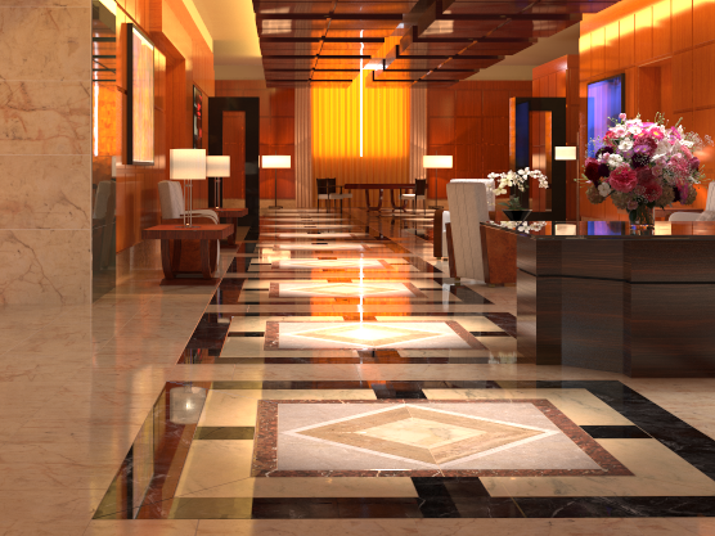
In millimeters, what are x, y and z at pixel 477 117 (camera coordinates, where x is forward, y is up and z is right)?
(33555, 4437, 3536)

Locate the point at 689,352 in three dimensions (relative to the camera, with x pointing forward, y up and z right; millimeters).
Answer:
(6015, -428, 1702)

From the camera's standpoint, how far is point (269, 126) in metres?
33.2

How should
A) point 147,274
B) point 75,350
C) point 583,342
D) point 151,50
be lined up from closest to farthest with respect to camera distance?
point 583,342 < point 75,350 < point 147,274 < point 151,50

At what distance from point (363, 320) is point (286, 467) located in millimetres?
4050

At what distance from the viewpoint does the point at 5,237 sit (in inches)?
355

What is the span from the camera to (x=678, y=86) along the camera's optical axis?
50.6 feet

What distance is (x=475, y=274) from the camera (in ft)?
35.1

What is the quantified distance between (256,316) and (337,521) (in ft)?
16.0

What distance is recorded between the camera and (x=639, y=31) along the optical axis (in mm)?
16966

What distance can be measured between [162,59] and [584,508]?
39.7ft

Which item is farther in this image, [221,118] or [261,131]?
[261,131]

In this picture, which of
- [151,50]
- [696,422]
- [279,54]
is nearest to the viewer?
[696,422]

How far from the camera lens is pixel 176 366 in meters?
6.22

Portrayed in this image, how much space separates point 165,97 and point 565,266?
9.91m

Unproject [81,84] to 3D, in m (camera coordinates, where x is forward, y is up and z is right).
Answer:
(8.95, 1.47, -2.21)

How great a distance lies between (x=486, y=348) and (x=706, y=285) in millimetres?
1445

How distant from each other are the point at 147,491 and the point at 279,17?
1333 centimetres

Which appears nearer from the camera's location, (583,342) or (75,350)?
(583,342)

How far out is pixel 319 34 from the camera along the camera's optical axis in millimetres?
18149

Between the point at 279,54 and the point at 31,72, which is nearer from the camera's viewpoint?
the point at 31,72

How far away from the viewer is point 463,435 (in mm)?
4700

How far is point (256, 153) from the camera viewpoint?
21709 mm
